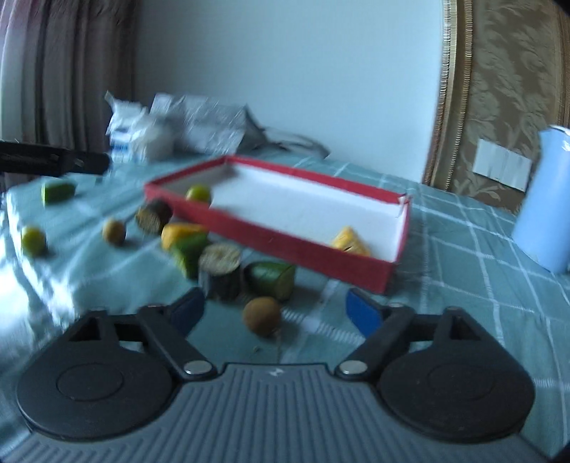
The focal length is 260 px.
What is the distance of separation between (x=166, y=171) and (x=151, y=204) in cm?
22.3

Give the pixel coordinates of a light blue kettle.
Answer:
[545, 199]

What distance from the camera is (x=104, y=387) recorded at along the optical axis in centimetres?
4.2

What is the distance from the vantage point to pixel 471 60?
415 mm

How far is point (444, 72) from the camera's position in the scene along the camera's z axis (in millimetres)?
461

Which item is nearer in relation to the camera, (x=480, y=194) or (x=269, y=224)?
(x=269, y=224)

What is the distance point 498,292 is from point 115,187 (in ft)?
1.901

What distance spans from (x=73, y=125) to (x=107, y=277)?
98.3cm

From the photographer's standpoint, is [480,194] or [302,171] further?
[480,194]

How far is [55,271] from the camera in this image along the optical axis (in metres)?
0.199

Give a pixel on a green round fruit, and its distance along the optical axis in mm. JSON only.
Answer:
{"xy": [198, 193], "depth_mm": 310}

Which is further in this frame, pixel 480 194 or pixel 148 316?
pixel 480 194

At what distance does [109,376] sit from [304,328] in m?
0.158

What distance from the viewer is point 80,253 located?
23.1 cm

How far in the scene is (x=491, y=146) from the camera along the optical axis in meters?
0.476

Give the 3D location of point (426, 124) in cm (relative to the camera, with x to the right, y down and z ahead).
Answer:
(41.9, -28.3, 61.2)

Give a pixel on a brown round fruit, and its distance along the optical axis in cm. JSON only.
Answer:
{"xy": [262, 315], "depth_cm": 17.2}

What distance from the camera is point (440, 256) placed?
0.279 metres

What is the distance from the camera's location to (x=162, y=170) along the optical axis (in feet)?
1.562

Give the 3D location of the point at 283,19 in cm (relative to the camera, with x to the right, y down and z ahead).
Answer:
(2.5, -65.9, 65.7)
